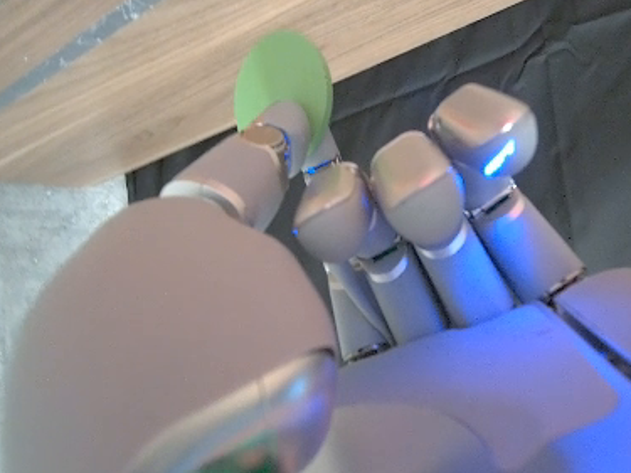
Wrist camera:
How far away from the viewer does the green disc located at (x=283, y=83) sit? Answer in a sentence.

Seen from the camera, the green disc located at (x=283, y=83) lies at a depth of 0.131 metres.

need distance the green disc located at (x=283, y=83) to the point at (x=113, y=10)
Reply in plain English.

Straight-line distance, the green disc located at (x=283, y=83) to the point at (x=113, y=10): 0.319 metres.

How far does the point at (x=463, y=148) lie from the point of view of this shot? Answer in a sentence.

From the viewpoint of this photo, the point at (x=463, y=148) is 0.074 metres away.

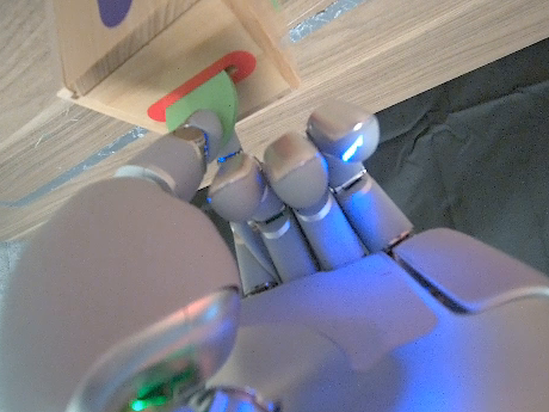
How far away from the viewer does the point at (x=535, y=140) sit? Answer in a sentence.

Seen from the camera, the point at (x=535, y=140) lies at a depth of 0.401 metres.

need distance the point at (x=535, y=140) to the green coin located at (x=211, y=96)
Reply in plain English.

Straight-line distance, the point at (x=535, y=140) to the green coin located at (x=211, y=96): 0.505 metres.

How far does the green coin located at (x=211, y=96) lie from the point of view of this shot? Answer in a sentence.

From the viewpoint of this photo, the green coin located at (x=211, y=96) is 0.126 metres away.

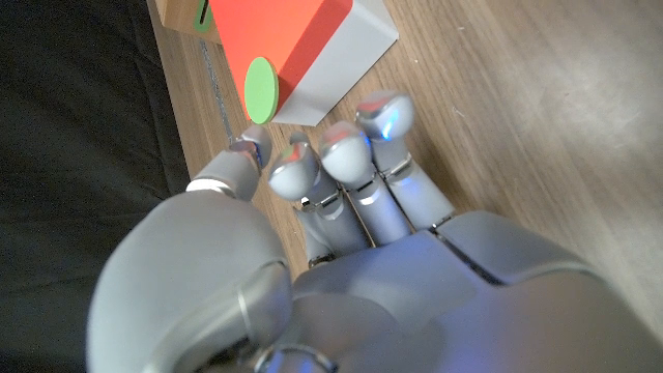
How far away from the viewer does the coin located at (x=259, y=88) sit? Answer in a sentence.

Seen from the camera, the coin located at (x=259, y=88) lies at a depth of 0.183 metres.

need distance the point at (x=75, y=82) to the coin located at (x=259, y=88)
Reply in plain English.

Straight-line distance, the point at (x=75, y=82) to the coin located at (x=259, y=88): 0.636 metres.

How far does the point at (x=431, y=53) lie from the point of view of this shot? Answer in a sentence.

From the viewpoint of this photo, the point at (x=431, y=53) is 0.171 metres away.

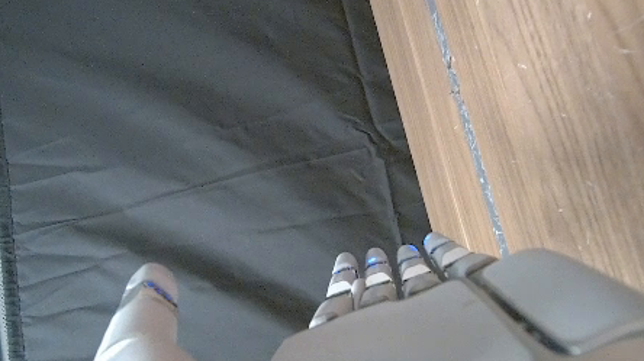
How far away from the viewer does the point at (x=263, y=319) sit? Answer in a sentence.

Seen from the camera, the point at (x=263, y=319) lies at a depth of 0.571 metres.

need distance the point at (x=167, y=244) to the point at (x=287, y=97)
Reply in plain English.

Straight-line distance, the point at (x=167, y=244) to the point at (x=287, y=97): 0.350 metres.

How far does the point at (x=531, y=222) lie from the point of view of this shot? Answer in a sentence.

From the viewpoint of this photo, the point at (x=531, y=222) is 0.227 metres away.

